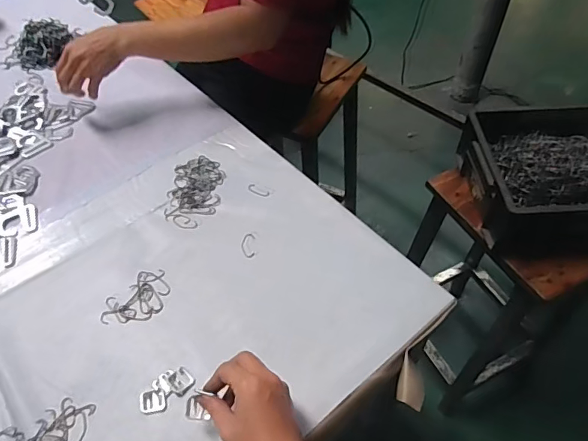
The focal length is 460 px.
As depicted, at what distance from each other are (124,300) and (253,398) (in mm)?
253

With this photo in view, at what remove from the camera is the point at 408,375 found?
50.6cm

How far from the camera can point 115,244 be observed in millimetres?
620

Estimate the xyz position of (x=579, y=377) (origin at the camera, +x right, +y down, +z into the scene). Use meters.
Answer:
(0.737, 0.407, 1.183)

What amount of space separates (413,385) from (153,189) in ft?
1.45

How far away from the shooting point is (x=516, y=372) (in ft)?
3.94

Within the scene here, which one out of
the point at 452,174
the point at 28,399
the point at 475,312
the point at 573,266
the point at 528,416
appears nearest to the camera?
the point at 28,399

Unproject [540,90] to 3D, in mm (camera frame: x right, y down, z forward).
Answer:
(1133, -600, 2106)

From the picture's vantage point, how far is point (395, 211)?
1.61 meters

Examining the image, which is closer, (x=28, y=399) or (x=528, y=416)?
(x=28, y=399)

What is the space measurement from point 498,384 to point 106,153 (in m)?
1.11

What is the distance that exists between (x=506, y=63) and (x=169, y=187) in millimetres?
2261

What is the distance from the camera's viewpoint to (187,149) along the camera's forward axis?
2.376 ft

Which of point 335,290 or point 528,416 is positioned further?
point 528,416

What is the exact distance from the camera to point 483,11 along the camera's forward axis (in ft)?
5.46

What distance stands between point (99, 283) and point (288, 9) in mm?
488

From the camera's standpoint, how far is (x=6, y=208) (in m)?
0.66

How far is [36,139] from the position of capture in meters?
0.76

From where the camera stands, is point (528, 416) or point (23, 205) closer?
point (23, 205)

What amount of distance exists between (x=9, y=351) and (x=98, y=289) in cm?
11.5

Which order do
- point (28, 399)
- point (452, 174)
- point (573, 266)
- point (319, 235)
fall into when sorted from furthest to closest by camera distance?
point (452, 174), point (573, 266), point (319, 235), point (28, 399)

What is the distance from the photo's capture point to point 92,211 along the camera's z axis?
657 mm

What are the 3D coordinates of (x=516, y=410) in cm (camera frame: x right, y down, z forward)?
(57.8, 49.3, 118.6)
